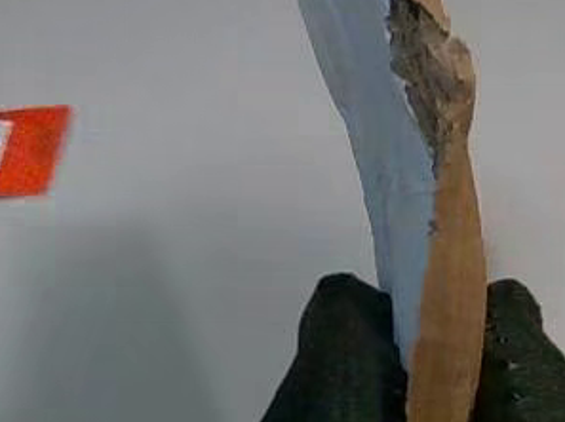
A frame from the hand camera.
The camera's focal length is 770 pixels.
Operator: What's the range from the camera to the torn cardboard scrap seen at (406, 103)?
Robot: 8.1cm
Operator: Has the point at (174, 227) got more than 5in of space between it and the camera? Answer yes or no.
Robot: yes
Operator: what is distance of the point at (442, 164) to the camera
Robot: 7.1cm
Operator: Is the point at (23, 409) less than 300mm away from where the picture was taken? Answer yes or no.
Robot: yes
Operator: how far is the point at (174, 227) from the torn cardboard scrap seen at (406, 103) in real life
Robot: 15.1cm
